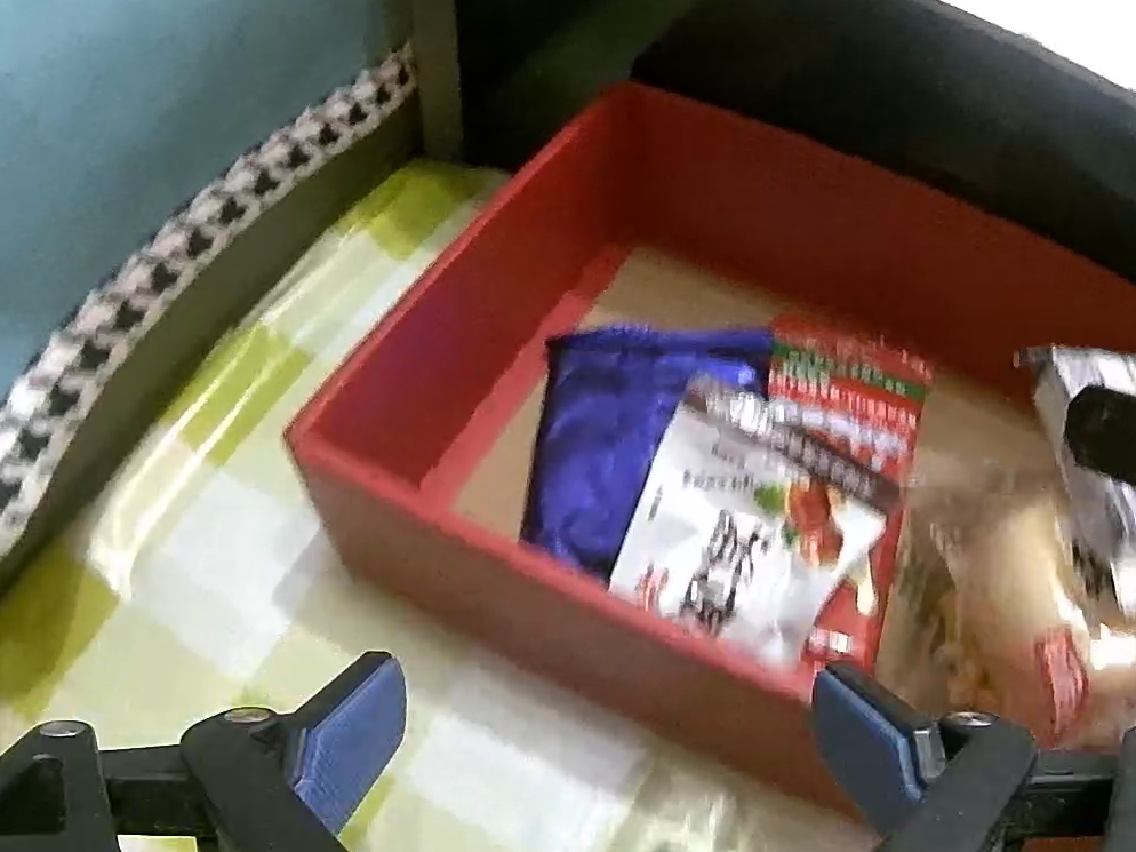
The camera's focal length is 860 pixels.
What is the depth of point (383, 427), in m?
0.233
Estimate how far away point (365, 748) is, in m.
0.122
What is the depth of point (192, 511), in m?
0.260
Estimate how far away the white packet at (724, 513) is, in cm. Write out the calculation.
Actual size: about 6.0 cm
Edge pixels: (650, 476), (844, 573)
Apparent size = sqrt((844 - 650)^2 + (573 - 476)^2) = 217 px
Distance = focal length * actual size / apparent size = 860 * 6.0 / 217 = 23.8 cm
